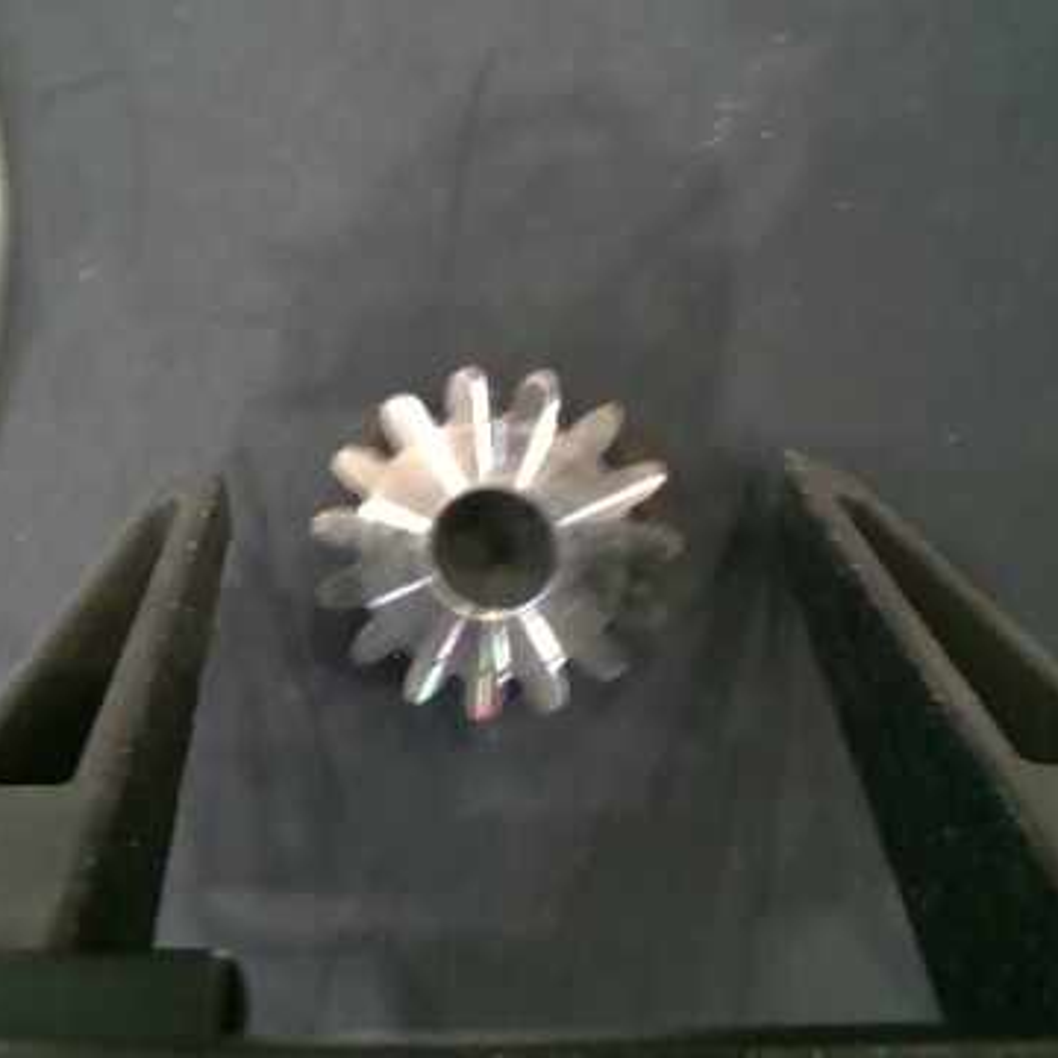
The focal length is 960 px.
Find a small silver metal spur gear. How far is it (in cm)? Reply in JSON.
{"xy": [498, 539], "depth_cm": 11.8}
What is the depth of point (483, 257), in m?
0.13
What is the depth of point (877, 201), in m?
0.12
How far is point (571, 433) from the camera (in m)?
0.12
